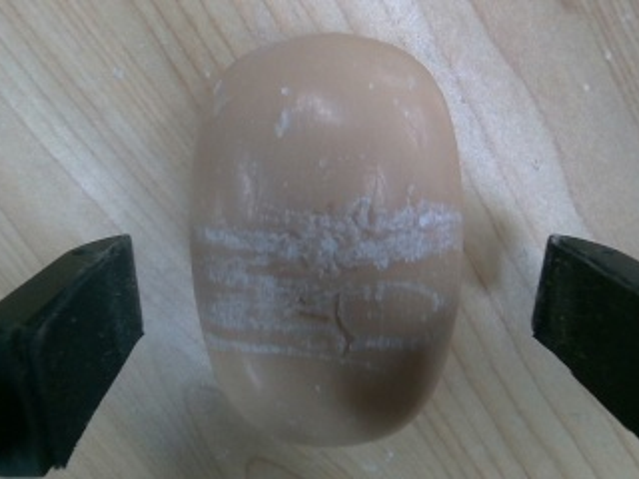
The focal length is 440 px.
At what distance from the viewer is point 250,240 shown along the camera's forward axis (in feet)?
0.274

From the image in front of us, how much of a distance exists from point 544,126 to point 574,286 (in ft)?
0.138

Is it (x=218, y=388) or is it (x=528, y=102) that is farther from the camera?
(x=218, y=388)

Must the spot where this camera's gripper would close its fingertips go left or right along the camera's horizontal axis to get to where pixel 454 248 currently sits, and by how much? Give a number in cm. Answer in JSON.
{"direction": "right", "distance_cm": 1.8}

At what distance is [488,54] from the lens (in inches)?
3.90

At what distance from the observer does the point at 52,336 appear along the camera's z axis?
6.2 cm

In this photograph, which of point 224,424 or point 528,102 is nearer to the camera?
point 528,102

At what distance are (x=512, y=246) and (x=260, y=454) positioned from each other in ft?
0.300

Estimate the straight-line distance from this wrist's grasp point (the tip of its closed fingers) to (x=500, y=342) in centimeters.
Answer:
4.6

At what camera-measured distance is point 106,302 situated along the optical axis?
3.08 inches

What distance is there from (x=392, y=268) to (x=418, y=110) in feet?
0.096

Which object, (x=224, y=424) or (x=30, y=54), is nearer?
(x=30, y=54)

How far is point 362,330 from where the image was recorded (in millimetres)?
86

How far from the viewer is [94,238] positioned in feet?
0.366

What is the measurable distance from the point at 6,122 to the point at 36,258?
0.115ft

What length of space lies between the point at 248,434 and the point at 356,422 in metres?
0.046

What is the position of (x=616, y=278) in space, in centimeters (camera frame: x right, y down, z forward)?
(4.8, 0.6, 7.1)

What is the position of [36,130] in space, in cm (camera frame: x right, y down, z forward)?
(-7.0, -2.7, 10.5)

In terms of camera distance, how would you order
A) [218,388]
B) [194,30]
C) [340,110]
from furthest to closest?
[218,388]
[194,30]
[340,110]

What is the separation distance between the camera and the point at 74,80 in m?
0.103

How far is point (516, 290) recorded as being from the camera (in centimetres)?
11.2

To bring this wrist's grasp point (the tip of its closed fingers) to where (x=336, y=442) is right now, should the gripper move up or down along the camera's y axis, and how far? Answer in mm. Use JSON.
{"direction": "down", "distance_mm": 39}

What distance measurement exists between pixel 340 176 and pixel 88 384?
56 mm

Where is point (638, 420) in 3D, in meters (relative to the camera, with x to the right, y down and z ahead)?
(0.051, 0.029, 0.070)

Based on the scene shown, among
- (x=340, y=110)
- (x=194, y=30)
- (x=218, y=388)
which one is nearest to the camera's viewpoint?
(x=340, y=110)

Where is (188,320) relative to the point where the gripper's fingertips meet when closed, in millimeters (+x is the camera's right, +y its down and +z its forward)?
(-42, 15, 4)

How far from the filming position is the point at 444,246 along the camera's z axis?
0.083 metres
